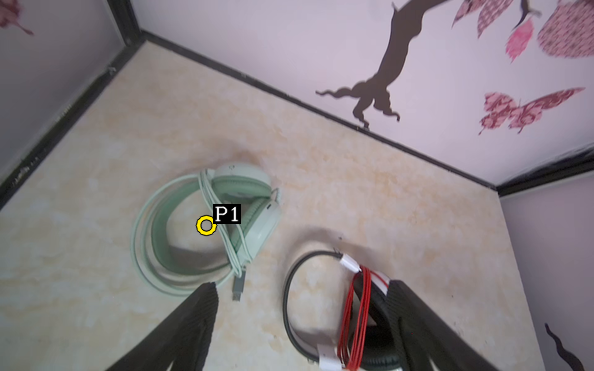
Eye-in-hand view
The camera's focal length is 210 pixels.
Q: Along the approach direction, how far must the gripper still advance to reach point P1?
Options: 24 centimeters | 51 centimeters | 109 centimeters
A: 24 centimeters
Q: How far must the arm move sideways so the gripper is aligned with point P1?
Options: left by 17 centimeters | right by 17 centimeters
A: left by 17 centimeters
